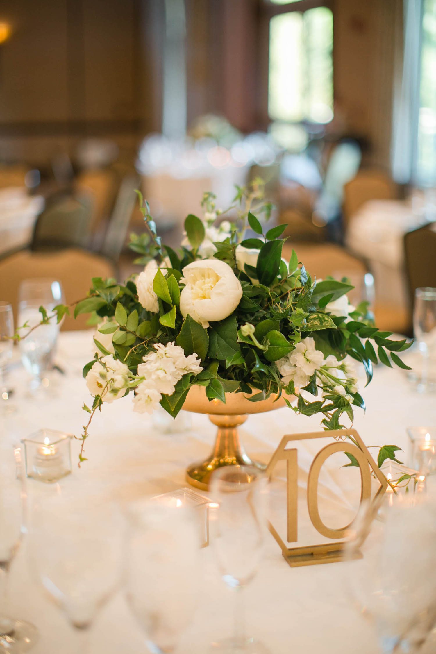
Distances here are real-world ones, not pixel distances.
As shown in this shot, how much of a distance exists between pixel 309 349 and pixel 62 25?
11.0 metres

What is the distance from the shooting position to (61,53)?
10.5 m

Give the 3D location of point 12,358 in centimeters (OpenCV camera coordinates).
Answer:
(-56, 9, 171)

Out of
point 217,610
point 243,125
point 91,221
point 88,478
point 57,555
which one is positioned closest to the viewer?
point 57,555

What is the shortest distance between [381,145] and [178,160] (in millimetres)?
2602

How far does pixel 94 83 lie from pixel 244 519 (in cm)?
1122

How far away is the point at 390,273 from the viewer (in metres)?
4.18

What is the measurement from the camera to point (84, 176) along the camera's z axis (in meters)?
6.99

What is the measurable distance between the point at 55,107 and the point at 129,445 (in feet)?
34.4

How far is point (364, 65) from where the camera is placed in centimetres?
823

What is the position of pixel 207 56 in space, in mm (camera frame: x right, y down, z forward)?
(-179, -4574, 10586)

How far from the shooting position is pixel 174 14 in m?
10.6

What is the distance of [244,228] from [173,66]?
34.9 feet

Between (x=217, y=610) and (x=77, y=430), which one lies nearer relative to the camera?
(x=217, y=610)

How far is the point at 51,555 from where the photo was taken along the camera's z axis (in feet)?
1.93

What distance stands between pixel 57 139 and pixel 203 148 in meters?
3.82

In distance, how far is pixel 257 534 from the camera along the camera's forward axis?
0.60 m

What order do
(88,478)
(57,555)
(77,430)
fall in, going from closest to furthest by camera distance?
1. (57,555)
2. (88,478)
3. (77,430)

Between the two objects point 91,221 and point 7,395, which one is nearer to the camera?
point 7,395

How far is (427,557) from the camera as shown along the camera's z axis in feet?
1.89

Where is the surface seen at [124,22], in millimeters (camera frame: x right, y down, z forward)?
(-1599, -5199, 10680)

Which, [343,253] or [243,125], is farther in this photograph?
[243,125]

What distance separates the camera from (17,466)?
80 cm
